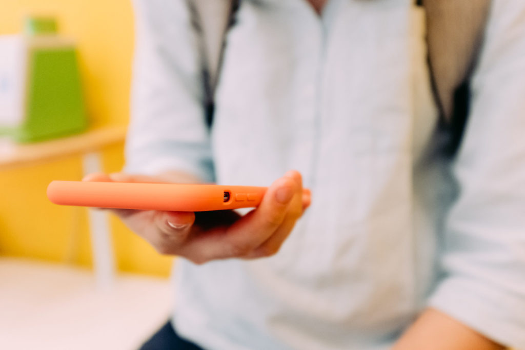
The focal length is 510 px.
depth of the orange phone case: 9.7 in
